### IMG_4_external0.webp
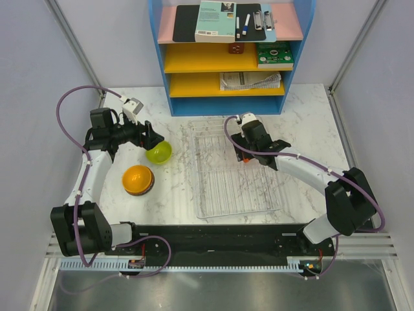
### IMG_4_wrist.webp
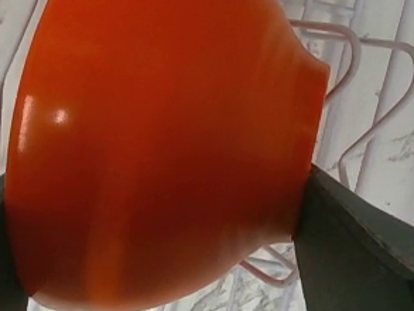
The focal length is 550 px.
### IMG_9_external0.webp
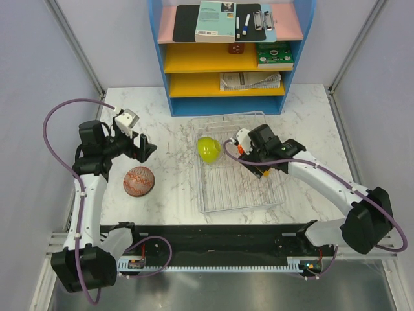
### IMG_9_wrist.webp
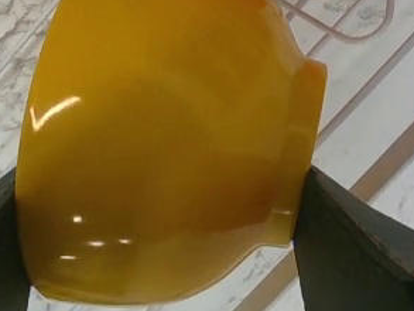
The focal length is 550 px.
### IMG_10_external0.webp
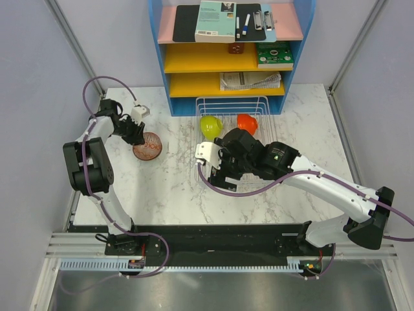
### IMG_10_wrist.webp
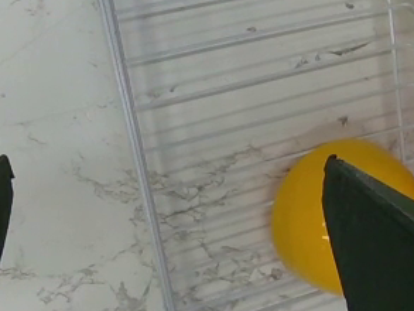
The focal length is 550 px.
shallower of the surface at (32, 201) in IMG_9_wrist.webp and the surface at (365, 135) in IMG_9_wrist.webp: surface at (32, 201) in IMG_9_wrist.webp
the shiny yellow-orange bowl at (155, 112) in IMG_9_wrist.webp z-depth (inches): 4
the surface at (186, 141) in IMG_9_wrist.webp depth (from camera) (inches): 5
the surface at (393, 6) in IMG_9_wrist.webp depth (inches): 11
